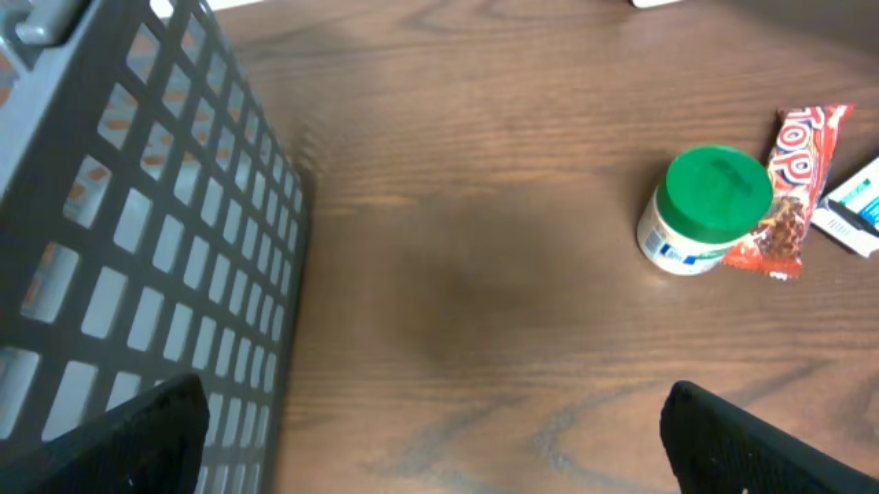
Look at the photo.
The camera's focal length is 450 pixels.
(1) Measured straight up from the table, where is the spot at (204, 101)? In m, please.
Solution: Approximately 0.188 m
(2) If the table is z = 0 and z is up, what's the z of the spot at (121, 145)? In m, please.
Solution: Approximately 0.227 m
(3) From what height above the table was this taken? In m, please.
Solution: Approximately 0.351 m
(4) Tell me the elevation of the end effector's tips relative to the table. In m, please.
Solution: Approximately 0.252 m
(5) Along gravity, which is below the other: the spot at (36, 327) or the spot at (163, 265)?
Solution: The spot at (163, 265)
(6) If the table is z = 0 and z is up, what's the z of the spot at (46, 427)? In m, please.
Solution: Approximately 0.216 m
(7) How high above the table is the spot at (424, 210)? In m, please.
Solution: Approximately 0.000 m
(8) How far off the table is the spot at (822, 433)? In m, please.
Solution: Approximately 0.000 m
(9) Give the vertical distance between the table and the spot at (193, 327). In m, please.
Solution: Approximately 0.150 m
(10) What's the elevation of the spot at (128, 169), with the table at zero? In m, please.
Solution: Approximately 0.220 m
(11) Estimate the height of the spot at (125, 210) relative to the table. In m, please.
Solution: Approximately 0.214 m
